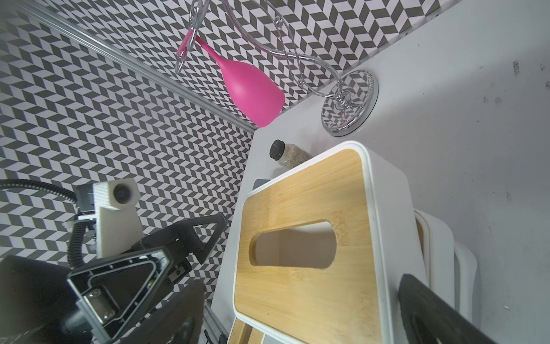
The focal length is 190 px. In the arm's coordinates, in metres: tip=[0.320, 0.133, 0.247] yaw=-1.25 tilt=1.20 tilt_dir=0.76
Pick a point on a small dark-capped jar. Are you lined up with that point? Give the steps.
Small dark-capped jar: pixel (287, 155)
Where the gripper would land if lowered straight down: (329, 291)
Error right in the picture ~ -0.182 m
Error up in the picture ~ 0.261 m
Picture right, in the arm's axes = (cos(yaw), sin(yaw)) = (cos(-1.25), sin(-1.25)) = (0.315, -0.949)
Picture up, in the arm's axes = (-sin(yaw), cos(yaw)) = (0.949, 0.315)
Move = error right * picture right + error up * picture up = -0.182 * (0.315, -0.949) + 0.261 * (0.949, 0.315) = (0.190, 0.255) m
Goal = tip + move = (0.320, 0.133) + (0.190, 0.255) = (0.510, 0.388) m
Length of the move = sqrt(0.190**2 + 0.255**2) = 0.318 m
Lined up (within 0.02 m)? 0.318 >= 0.02, so no
